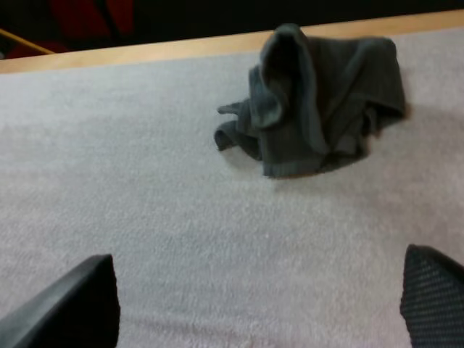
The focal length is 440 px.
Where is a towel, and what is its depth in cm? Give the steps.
Pixel: (319, 101)
Endpoints: (249, 95), (400, 118)
Size in pixels = √((400 − 249)² + (118 − 95)²) = 153 px
True size ≈ 18.5 cm
Depth = focal length × true size / size in pixels = 440 × 18.5 / 153 = 53.2 cm
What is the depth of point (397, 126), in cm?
53.3
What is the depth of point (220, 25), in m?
1.37
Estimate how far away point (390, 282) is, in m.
0.42
